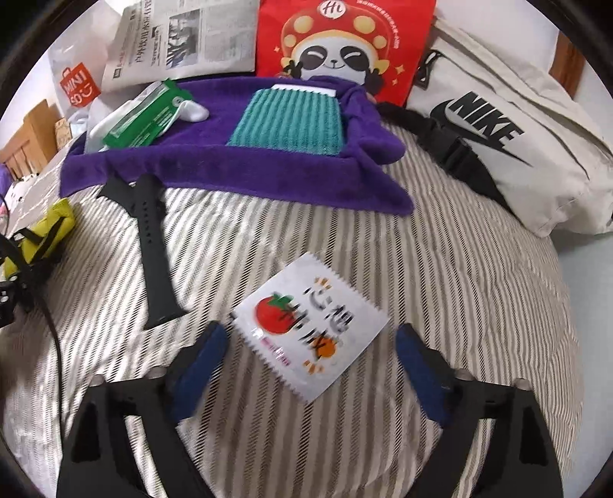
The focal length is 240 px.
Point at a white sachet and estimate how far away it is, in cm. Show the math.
Location: (310, 326)
Endpoints: (267, 280), (351, 364)
Span in the image = √((351 − 267)² + (364 − 280)²) = 119 px
Actual span ≈ 6.6 cm
Distance from the camera = focal length × actual span / span in the image = 240 × 6.6 / 119 = 13.3 cm
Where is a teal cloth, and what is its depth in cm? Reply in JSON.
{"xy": [291, 117], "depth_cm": 16.6}
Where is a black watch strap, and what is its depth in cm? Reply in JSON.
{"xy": [151, 238], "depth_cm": 13.8}
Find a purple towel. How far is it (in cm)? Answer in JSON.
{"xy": [238, 169], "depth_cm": 15.3}
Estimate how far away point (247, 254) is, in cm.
14.3
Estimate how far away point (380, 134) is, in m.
0.175
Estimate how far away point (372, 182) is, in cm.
15.6
